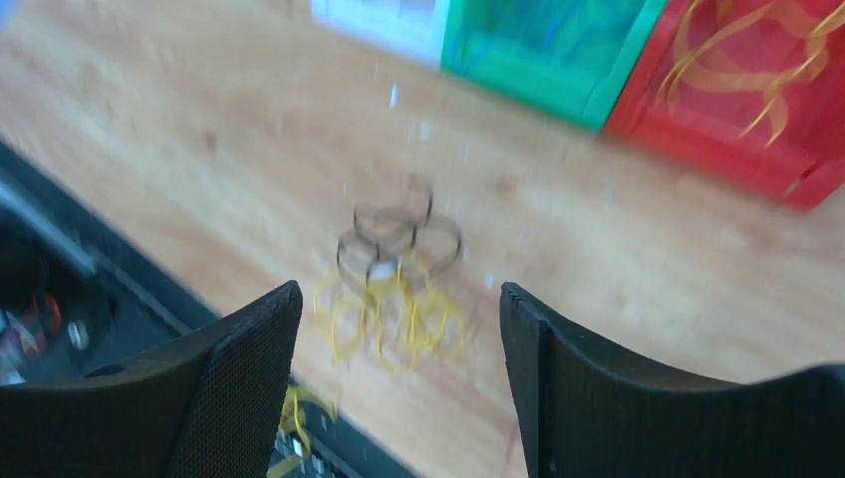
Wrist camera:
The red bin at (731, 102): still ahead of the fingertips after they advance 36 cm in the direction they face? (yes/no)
no
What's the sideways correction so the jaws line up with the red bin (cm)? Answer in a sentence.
For the fingers to line up with the red bin, the hand should shift 21.3 cm right.
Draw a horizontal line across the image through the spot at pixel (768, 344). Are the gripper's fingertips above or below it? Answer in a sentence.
The gripper's fingertips appear above the spot at pixel (768, 344) in the image.
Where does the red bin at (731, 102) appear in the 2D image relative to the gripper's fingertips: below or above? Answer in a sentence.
In the 2D image, the red bin at (731, 102) is above the gripper's fingertips.
